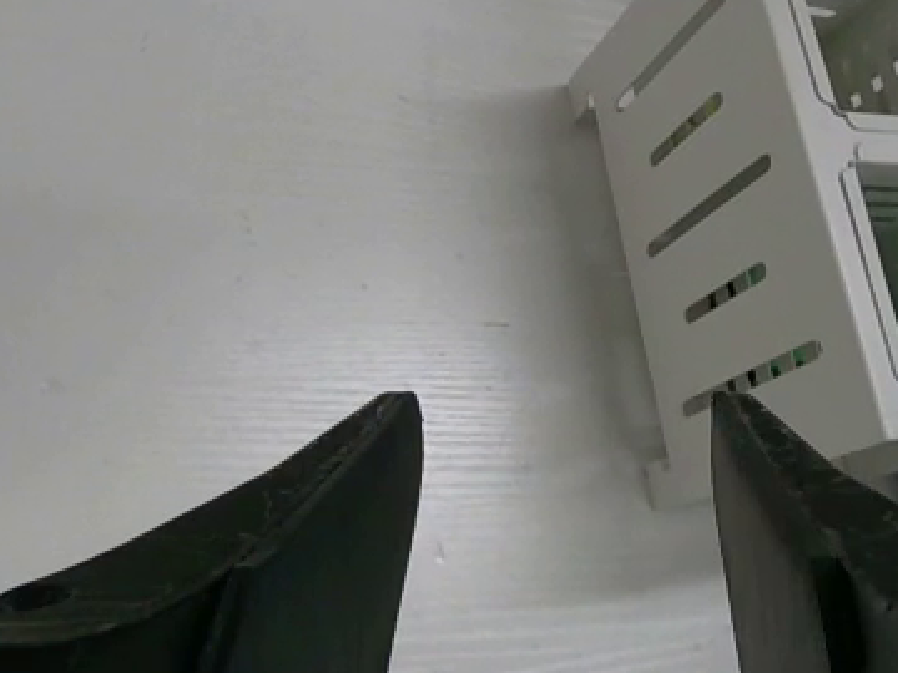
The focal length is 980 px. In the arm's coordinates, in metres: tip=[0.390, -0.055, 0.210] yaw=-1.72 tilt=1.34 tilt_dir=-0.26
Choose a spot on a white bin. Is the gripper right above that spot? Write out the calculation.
White bin: at (844, 248)
Going straight down, the gripper lands at: (314, 588)
Error right in the picture: about 0.119 m
Error up in the picture: about 0.088 m
Picture right, in the arm's axes = (cos(yaw), sin(yaw)) = (cos(-1.72), sin(-1.72)) = (-0.149, -0.989)
Picture up, in the arm's axes = (-sin(yaw), cos(yaw)) = (0.989, -0.149)
Move = error right * picture right + error up * picture up = 0.119 * (-0.149, -0.989) + 0.088 * (0.989, -0.149) = (0.069, -0.131) m
New position = tip + move = (0.390, -0.055) + (0.069, -0.131) = (0.459, -0.186) m
Length of the move = sqrt(0.069^2 + (-0.131)^2) = 0.148 m
Lined up (within 0.02 m)? 0.148 >= 0.02, so no
